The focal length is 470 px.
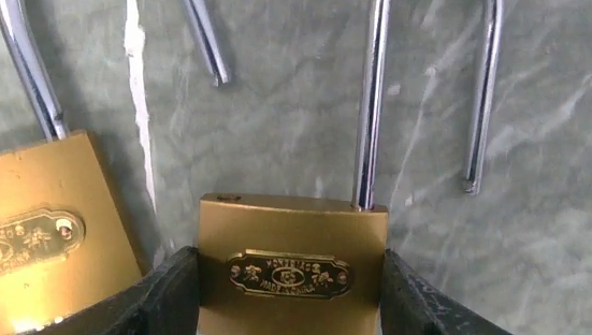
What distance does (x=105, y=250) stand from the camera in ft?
0.45

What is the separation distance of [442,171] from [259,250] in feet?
0.22

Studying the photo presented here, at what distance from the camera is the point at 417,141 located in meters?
0.15

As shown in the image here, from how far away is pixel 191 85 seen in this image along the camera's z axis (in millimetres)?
146

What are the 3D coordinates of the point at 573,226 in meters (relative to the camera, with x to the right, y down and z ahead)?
(0.099, 0.021, 0.161)

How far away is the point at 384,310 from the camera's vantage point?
0.420ft

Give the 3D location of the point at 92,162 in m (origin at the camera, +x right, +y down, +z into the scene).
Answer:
(-0.058, -0.001, 0.134)

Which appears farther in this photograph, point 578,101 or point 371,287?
point 578,101

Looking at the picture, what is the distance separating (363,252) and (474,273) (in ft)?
0.18

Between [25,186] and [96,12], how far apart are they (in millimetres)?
54

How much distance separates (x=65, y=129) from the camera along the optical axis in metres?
0.14

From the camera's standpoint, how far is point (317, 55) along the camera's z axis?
14.7 cm

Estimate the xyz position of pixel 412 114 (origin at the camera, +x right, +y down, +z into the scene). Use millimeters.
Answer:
(38, -17, 152)

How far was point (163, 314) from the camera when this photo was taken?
0.10 meters

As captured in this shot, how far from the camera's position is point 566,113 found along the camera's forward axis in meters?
0.15

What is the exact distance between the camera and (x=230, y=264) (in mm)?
135

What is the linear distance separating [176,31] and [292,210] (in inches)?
2.54

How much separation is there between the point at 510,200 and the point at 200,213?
0.10m

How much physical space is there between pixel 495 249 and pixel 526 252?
12 millimetres

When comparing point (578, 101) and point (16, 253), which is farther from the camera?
point (578, 101)
